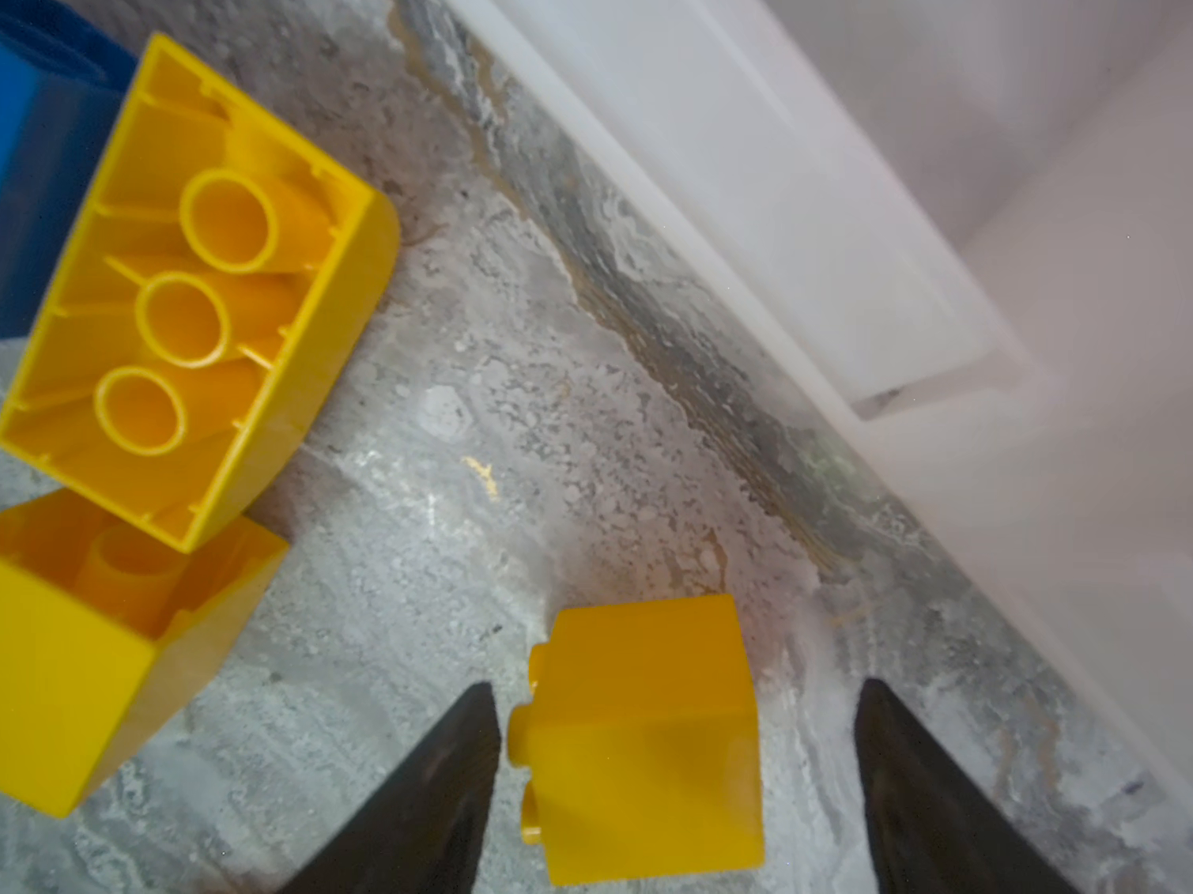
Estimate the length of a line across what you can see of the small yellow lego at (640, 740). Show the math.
True span ≈ 4.3 cm
Opposite edges: (507, 752), (758, 730)
Span in pixels = √((758 − 507)² + (752 − 730)²) = 252 px
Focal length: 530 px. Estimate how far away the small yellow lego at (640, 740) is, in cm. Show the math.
Distance from the camera = focal length × true span / span in pixels = 530 × 4.3 / 252 = 9.0 cm
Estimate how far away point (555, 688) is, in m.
0.09
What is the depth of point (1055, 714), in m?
0.13
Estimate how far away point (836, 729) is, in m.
0.13
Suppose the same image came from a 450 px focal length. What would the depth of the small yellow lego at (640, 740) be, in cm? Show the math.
Distance from the camera = focal length × true span / span in pixels = 450 × 4.3 / 252 = 7.7 cm
